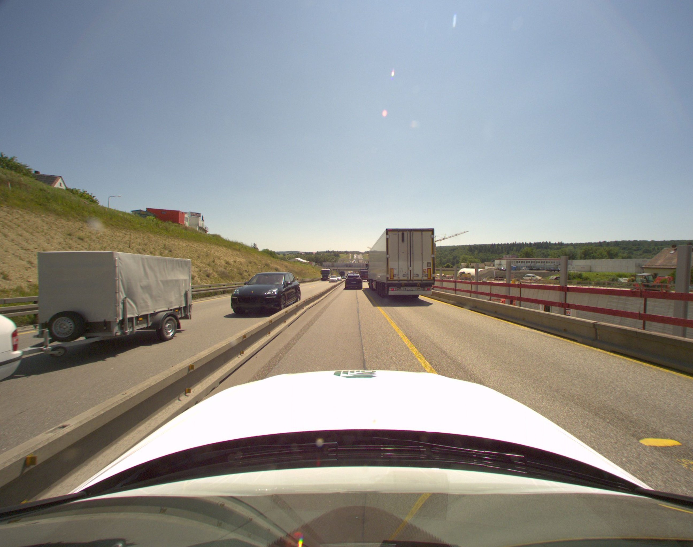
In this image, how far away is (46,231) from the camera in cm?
1638

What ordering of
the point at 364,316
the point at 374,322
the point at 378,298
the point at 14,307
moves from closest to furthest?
the point at 14,307, the point at 374,322, the point at 364,316, the point at 378,298

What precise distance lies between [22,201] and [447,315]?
27.9 metres

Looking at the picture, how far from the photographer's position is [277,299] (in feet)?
34.8

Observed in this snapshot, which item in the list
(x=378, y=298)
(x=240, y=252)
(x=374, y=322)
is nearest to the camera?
(x=374, y=322)

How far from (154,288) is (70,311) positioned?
6.22ft

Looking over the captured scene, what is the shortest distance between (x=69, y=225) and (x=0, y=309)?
22608 mm

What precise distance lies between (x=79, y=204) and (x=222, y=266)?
557 inches

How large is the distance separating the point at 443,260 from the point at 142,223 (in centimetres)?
3221

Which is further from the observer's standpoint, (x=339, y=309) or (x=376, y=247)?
(x=376, y=247)

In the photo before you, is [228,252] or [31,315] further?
[228,252]

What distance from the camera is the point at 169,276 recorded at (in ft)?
21.3

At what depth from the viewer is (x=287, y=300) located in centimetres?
1111

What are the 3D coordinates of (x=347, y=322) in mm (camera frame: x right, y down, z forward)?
(-111, 1574, 8138)

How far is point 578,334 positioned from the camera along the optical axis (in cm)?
583

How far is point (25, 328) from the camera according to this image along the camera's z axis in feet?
11.2

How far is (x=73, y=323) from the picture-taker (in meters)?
4.06

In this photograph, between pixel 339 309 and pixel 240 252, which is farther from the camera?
pixel 240 252

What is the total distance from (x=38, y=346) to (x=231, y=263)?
119ft

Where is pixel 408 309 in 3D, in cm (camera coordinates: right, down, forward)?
(244, 158, 1112)

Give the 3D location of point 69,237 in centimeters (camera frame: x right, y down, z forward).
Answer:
(-1897, -229, 1747)

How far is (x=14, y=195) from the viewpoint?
17804mm

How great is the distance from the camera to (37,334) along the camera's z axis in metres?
3.55
